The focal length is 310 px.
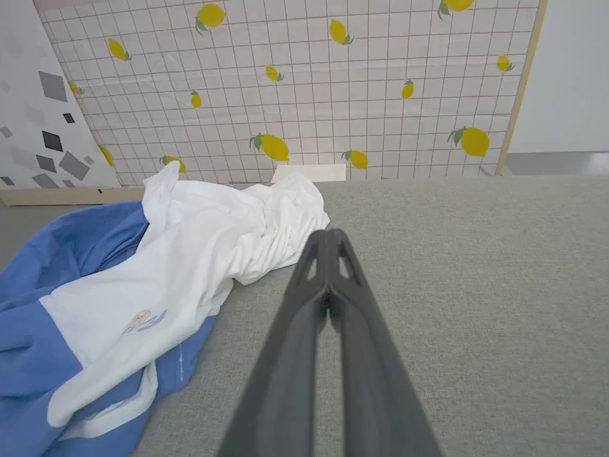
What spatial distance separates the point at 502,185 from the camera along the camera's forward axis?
1.287ft

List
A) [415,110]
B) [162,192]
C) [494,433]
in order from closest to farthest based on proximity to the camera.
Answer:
[494,433], [162,192], [415,110]

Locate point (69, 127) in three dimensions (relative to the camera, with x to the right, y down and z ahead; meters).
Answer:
(-0.721, -0.308, 0.951)

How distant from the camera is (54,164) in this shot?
1.04 metres

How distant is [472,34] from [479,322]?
736mm

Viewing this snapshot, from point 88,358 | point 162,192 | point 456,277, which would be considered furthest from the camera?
point 162,192

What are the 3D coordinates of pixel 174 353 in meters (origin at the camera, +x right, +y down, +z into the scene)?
(-0.094, 0.090, 0.230)

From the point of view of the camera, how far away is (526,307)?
0.811 feet

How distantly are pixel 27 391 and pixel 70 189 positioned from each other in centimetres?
110.9

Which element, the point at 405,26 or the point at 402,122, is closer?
the point at 405,26

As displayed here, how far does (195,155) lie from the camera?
0.97 metres

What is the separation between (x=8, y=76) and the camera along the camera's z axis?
0.87 meters

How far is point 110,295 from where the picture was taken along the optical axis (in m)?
0.25

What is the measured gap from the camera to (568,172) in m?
1.03

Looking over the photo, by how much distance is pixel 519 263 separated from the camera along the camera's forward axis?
0.932 ft

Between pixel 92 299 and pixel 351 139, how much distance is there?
30.22 inches

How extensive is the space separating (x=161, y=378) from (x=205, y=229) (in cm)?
12.0

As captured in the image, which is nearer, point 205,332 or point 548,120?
point 205,332

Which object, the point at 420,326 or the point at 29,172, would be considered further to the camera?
the point at 29,172

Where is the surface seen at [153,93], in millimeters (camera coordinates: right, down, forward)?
(-422, -376, 865)

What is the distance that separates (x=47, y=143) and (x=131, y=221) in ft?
3.10

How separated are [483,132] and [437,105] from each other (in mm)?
154

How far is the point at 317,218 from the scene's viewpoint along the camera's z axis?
348 mm
